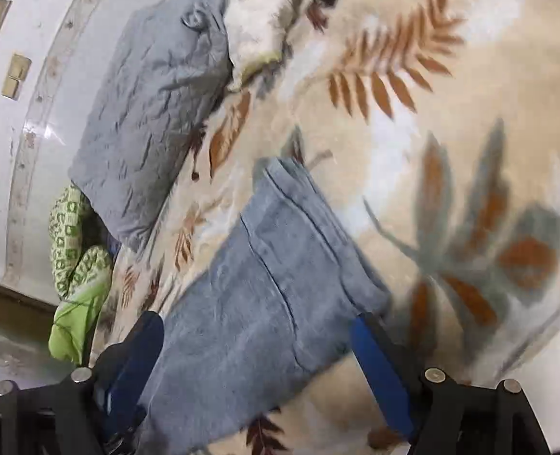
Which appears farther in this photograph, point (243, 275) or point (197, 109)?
point (197, 109)

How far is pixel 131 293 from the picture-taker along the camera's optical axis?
643 mm

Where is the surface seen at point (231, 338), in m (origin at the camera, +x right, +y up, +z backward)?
(-0.039, -0.091, -0.230)

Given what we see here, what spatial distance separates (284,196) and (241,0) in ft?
1.42

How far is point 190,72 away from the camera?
487mm

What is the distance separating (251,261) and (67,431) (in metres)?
0.20

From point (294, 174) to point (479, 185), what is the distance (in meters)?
0.14

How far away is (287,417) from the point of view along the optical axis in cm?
18.6

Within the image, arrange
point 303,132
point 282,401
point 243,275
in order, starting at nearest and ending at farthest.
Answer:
point 282,401
point 243,275
point 303,132

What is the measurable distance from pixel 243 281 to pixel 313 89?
20.6cm

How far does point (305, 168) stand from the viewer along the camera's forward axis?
0.26m

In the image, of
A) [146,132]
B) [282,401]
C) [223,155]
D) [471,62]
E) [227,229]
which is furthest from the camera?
[146,132]

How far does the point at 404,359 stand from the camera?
80 mm

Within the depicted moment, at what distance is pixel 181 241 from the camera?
476mm

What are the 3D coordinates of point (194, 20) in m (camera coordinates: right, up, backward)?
(-0.148, 0.386, -0.434)

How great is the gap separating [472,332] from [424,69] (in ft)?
0.58

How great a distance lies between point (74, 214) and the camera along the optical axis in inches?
30.15

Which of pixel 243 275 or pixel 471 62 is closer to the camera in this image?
pixel 471 62

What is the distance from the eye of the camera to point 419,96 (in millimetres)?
179

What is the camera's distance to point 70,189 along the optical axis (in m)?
0.78

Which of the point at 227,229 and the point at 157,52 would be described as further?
the point at 157,52

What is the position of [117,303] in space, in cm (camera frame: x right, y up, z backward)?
(-47.4, -22.4, -75.7)

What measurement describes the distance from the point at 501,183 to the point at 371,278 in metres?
0.10
